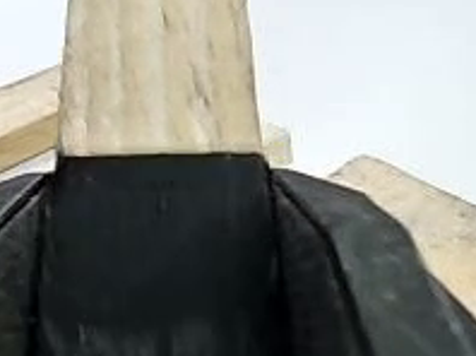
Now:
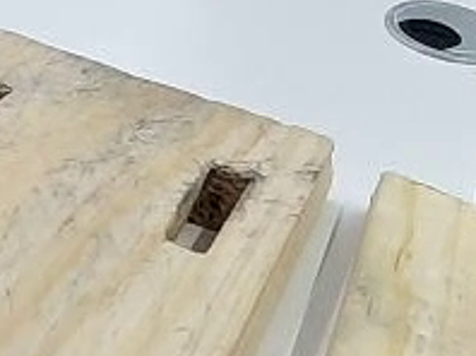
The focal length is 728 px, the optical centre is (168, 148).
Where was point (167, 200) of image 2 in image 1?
out of view
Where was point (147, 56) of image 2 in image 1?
out of view
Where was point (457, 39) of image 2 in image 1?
out of view
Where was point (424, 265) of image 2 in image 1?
out of view
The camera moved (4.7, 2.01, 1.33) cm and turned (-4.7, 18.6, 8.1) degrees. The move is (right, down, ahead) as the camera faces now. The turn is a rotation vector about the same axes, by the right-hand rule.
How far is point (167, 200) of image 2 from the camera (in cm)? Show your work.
Same point in image 1: out of view, so can't triangulate
Estimated depth ~ 21.0 cm
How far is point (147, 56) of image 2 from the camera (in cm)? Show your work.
Same point in image 1: out of view, so can't triangulate
Estimated depth ~ 32.0 cm
